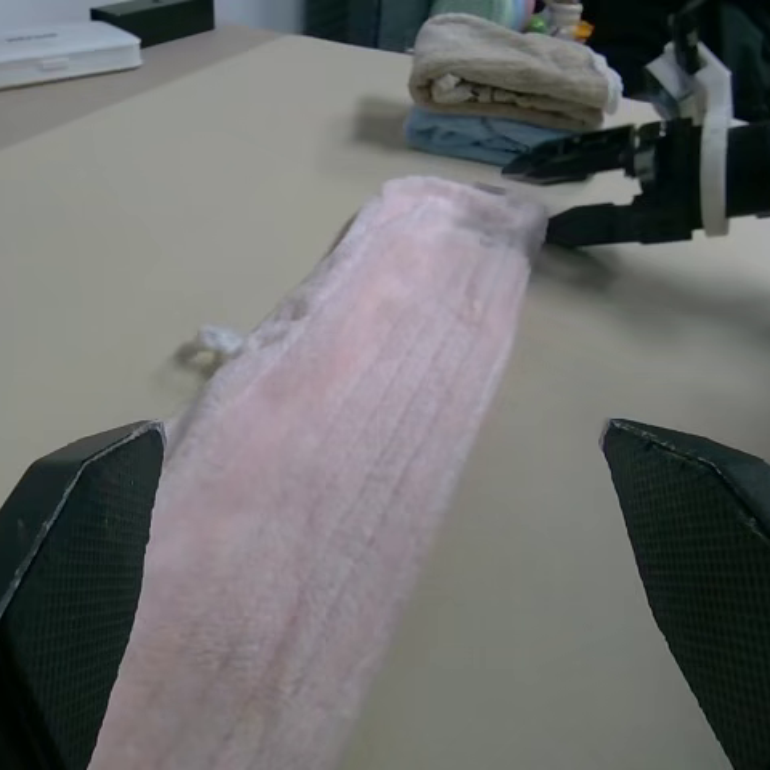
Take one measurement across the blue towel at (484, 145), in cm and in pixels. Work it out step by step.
True size ≈ 3.4 cm
Opposite edges: (482, 161), (489, 117)
Size in the image = √((489 − 482)² + (161 − 117)²) = 45 px
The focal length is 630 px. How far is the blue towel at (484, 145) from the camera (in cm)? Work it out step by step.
Distance = focal length × true size ÷ size in the image = 630 × 3.4 ÷ 45 = 47.6 cm
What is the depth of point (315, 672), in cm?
18.5
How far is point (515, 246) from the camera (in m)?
0.40
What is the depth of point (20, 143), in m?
0.49
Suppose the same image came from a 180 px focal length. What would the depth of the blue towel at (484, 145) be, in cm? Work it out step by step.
Distance = focal length × true size ÷ size in the image = 180 × 3.4 ÷ 45 = 13.6 cm
